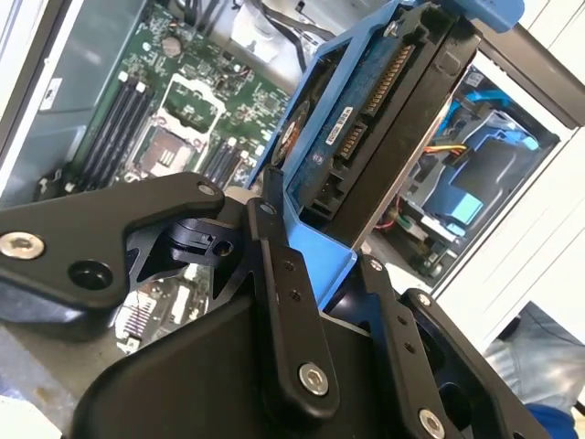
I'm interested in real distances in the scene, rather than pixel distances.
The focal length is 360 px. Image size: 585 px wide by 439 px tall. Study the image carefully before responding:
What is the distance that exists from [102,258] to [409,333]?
0.074m

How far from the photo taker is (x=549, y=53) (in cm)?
30.7

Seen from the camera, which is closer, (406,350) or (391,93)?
(406,350)

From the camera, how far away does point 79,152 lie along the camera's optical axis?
448 mm

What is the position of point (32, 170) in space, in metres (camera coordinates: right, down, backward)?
(-0.264, -0.048, -0.366)

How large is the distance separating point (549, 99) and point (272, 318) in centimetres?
36.3

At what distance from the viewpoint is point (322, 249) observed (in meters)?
0.130

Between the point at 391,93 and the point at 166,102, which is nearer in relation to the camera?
the point at 391,93

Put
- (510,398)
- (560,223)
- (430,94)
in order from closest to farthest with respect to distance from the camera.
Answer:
(510,398) < (430,94) < (560,223)

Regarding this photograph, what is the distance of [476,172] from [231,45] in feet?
1.065

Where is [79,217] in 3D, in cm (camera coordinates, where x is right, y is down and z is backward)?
(-4.6, 0.0, -7.8)

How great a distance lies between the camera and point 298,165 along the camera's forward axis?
164 mm

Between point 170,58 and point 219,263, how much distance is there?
1.289ft

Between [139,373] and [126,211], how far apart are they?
0.133ft

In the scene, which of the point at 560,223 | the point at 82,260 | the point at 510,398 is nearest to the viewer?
the point at 82,260

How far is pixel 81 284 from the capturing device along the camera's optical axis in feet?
0.219

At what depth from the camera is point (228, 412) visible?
61 mm

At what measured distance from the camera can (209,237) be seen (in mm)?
107

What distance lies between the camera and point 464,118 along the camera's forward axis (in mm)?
340

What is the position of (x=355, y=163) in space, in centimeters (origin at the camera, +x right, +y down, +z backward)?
(2.3, -2.0, -13.3)

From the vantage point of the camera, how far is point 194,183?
11.0 centimetres

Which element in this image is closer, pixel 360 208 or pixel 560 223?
pixel 360 208

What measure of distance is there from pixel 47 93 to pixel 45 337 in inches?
12.72
